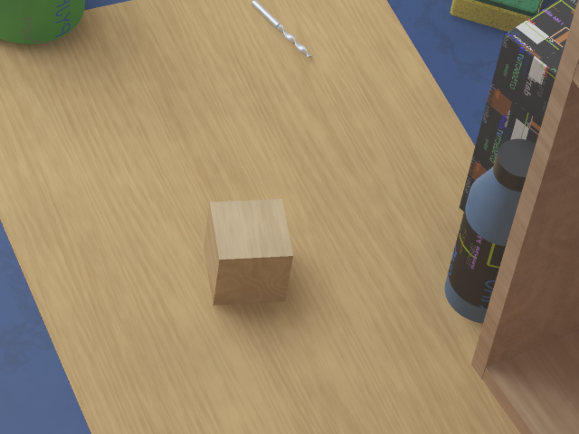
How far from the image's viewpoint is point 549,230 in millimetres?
1248

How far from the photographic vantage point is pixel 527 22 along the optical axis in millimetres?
1316

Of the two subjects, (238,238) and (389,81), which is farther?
(389,81)

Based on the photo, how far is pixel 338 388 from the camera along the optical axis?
4.356 feet

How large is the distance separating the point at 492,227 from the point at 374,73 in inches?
9.06

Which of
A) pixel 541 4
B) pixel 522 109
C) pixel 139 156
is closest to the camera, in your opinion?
pixel 522 109

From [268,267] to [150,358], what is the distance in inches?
3.54

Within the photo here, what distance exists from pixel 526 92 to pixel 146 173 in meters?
0.26

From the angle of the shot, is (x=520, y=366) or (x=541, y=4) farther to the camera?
(x=541, y=4)

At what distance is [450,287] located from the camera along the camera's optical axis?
4.496 ft

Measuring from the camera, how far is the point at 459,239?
4.409 feet

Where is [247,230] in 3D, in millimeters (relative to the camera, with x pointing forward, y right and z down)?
(1340, -26, 8)

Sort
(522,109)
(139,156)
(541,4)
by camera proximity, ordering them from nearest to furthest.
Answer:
1. (522,109)
2. (139,156)
3. (541,4)

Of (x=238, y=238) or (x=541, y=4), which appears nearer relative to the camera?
(x=238, y=238)

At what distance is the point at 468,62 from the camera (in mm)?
1518

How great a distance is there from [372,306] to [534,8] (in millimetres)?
276

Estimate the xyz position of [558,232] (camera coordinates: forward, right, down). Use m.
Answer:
(1.256, 0.153, 0.009)

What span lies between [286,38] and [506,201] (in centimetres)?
27.4

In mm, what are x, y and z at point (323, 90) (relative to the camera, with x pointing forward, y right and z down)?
(1485, 23, -85)

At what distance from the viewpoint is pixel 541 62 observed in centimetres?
129.6

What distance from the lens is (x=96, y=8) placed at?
4.958 ft

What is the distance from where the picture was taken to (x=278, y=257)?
4.364 feet

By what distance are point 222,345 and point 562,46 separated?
27.2 centimetres
